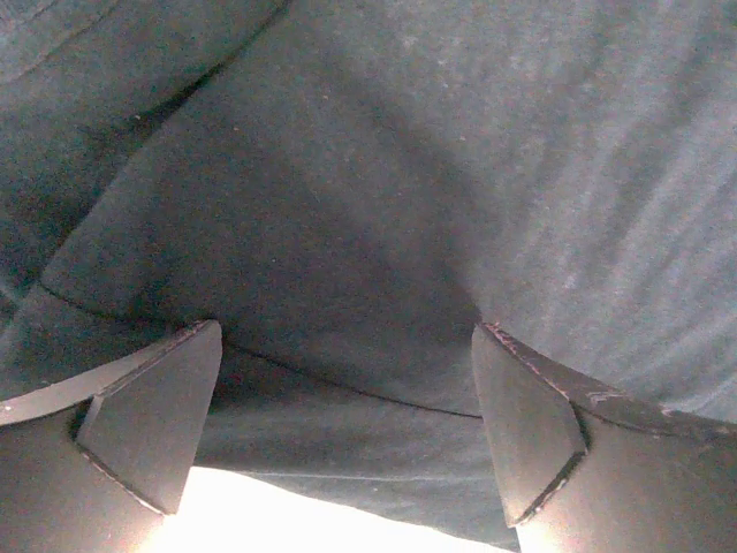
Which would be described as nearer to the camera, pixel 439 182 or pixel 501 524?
pixel 439 182

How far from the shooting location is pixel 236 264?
5.14 inches

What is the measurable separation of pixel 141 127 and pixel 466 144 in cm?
8.4

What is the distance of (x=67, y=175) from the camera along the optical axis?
0.371 ft

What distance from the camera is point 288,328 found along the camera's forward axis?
0.477 feet

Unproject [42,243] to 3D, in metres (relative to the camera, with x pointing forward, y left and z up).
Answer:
(0.121, 0.086, 0.010)

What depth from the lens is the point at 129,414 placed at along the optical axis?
0.093 metres

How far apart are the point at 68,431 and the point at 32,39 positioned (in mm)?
82

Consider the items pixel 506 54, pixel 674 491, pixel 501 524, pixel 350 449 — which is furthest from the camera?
pixel 501 524

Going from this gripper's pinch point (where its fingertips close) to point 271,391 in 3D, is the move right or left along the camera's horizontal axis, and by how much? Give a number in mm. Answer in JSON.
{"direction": "left", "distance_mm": 25}

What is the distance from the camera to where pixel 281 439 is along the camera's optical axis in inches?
6.43

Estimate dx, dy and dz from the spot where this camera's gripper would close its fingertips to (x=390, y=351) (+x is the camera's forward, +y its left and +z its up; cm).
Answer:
(0.5, -1.6, -0.7)

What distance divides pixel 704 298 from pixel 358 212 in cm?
13.0

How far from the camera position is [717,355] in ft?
0.575

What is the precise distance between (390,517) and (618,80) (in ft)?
0.682

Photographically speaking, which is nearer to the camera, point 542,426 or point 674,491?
point 674,491

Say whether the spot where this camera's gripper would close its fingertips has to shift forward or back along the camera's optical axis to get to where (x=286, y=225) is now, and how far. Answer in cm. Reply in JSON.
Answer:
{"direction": "back", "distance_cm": 2.3}

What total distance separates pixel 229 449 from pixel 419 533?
0.434 feet

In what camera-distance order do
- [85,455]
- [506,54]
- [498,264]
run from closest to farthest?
[85,455] < [506,54] < [498,264]

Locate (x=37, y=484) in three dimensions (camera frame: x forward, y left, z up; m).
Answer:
(0.067, 0.049, -0.031)

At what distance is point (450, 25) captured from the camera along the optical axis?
0.105 metres

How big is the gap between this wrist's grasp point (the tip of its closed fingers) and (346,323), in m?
0.005

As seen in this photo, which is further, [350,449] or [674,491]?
[350,449]

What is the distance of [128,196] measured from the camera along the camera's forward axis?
0.378 ft

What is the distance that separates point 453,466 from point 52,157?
0.177 metres

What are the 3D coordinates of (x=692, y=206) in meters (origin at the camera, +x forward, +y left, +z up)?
(0.137, -0.102, 0.023)

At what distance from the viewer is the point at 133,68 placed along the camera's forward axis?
3.89 inches
